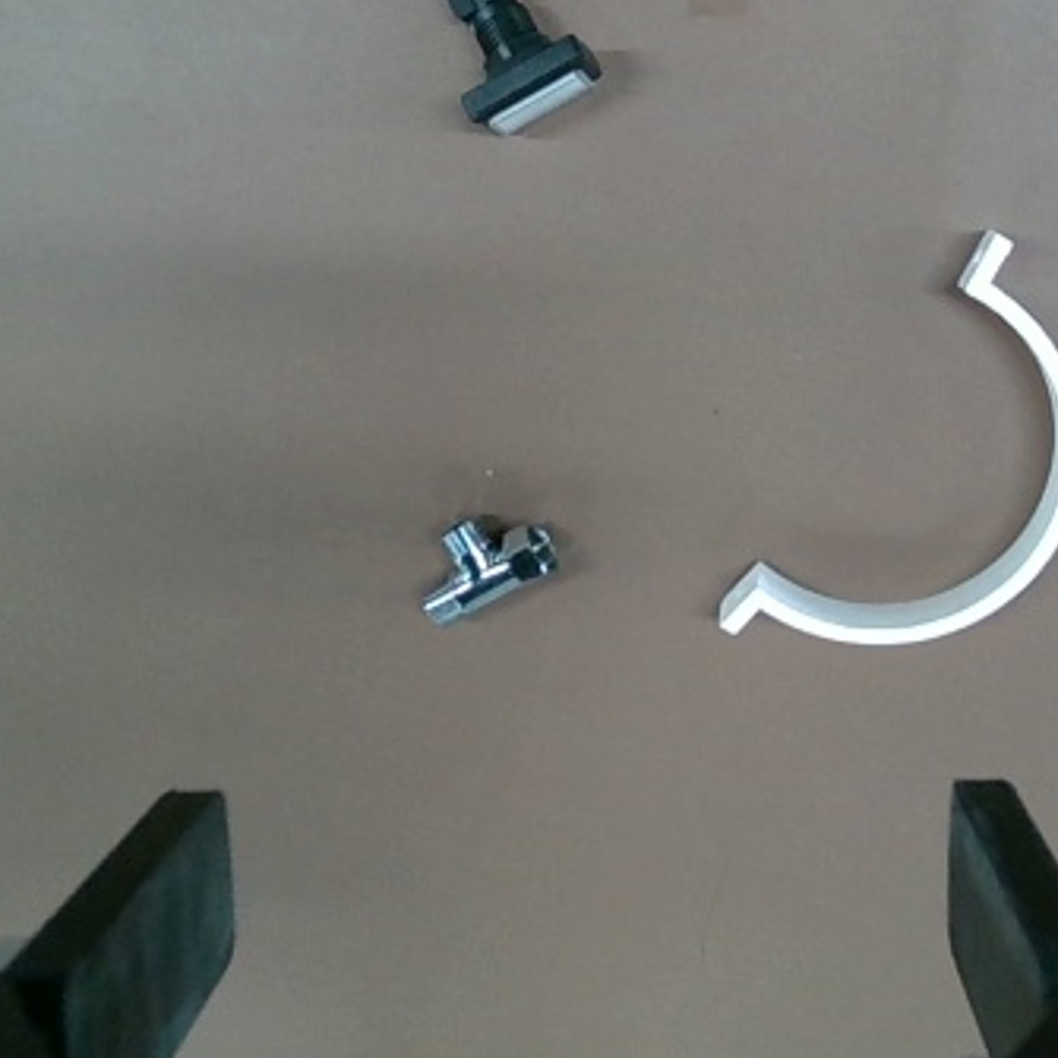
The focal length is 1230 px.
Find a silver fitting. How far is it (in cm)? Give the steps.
Location: (491, 570)
Opposite edges: (462, 519), (501, 598)
Span in pixels = sqrt((501 - 462)^2 + (598 - 519)^2) = 88 px
True span: about 3.7 cm
Depth = focal length * true span / span in pixels = 1230 * 3.7 / 88 = 51.7 cm
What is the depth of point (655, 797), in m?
0.543
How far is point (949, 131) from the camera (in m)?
0.481
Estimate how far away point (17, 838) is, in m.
0.577
